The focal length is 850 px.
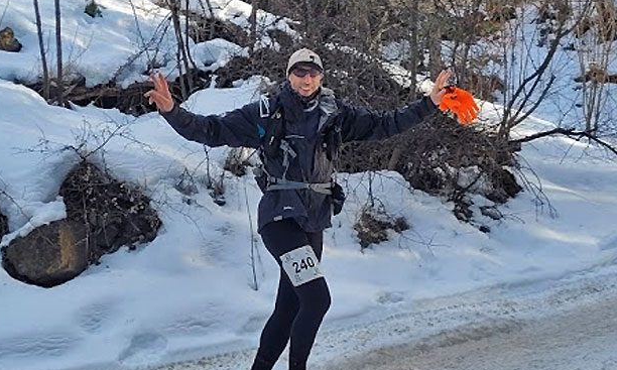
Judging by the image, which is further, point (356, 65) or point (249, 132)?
point (356, 65)

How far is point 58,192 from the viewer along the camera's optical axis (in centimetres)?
618

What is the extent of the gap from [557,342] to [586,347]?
0.19 metres

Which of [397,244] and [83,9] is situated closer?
[397,244]

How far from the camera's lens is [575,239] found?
7174 mm

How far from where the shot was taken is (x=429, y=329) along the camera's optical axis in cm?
554

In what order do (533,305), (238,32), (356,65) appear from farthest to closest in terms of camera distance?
(238,32), (356,65), (533,305)

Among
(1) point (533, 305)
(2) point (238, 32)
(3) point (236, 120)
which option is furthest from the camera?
(2) point (238, 32)

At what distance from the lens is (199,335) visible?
548 centimetres

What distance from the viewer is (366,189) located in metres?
7.29

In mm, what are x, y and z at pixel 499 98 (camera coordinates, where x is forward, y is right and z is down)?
(8872, 1969, -900)

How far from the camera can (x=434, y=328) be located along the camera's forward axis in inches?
219

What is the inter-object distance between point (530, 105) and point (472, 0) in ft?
7.09

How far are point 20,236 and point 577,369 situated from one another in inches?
144

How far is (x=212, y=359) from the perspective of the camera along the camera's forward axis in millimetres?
5198

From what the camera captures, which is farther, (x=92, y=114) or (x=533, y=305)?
(x=92, y=114)

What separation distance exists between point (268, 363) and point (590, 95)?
7.67m

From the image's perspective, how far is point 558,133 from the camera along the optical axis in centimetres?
856

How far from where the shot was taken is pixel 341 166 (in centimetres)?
752

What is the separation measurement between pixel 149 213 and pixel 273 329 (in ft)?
7.45

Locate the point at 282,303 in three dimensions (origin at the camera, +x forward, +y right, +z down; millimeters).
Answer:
(4303, -132, 599)

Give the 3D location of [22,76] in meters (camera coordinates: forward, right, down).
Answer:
(8.25, -2.85, -1.08)

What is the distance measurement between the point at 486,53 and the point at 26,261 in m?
4.77
